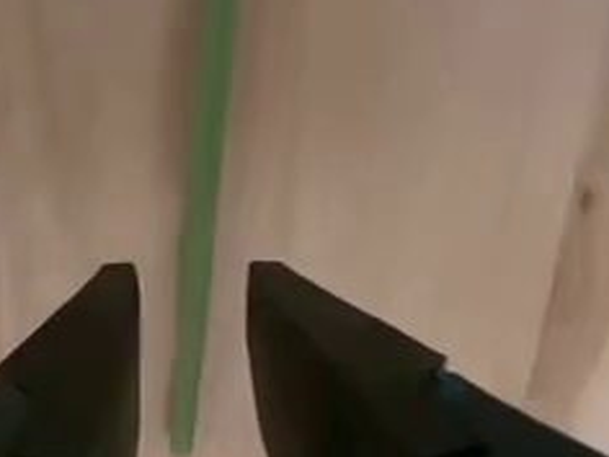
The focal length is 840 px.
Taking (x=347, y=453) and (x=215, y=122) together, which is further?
(x=215, y=122)

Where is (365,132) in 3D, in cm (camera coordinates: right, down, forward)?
(0.9, -1.5, 13.1)

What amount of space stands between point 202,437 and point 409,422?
8.9cm

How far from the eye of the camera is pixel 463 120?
135 mm

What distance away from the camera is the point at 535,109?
139mm

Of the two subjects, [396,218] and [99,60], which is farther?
[396,218]

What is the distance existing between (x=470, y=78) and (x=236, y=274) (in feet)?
0.153

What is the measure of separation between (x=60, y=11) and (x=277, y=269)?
1.76 inches

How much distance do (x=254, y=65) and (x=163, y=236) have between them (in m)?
0.030

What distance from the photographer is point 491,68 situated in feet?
0.434

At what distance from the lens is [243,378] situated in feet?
0.485

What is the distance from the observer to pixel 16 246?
122mm

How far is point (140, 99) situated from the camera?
11.7 cm

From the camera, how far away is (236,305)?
140 millimetres

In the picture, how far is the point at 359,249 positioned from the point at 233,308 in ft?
0.075

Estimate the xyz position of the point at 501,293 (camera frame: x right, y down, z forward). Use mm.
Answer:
(33, 11, 156)

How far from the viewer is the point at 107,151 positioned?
0.119m

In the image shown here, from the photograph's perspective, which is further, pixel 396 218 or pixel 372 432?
pixel 396 218

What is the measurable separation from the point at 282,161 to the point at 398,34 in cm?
2.5

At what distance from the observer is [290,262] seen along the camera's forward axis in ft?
0.457

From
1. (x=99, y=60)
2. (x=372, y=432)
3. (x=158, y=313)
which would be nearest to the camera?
(x=372, y=432)

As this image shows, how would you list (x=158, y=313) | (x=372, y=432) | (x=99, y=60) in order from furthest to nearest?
(x=158, y=313), (x=99, y=60), (x=372, y=432)

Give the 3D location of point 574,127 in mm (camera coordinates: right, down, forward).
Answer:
(41, -16, 143)
